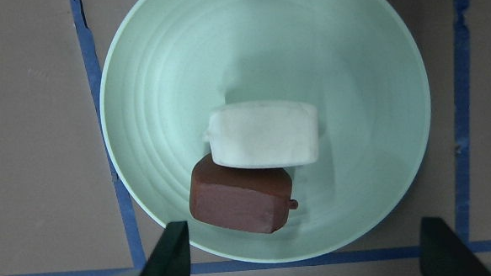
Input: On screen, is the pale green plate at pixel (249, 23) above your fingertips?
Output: Yes.
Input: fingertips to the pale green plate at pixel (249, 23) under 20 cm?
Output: Yes.
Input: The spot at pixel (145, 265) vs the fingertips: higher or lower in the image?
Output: Lower.
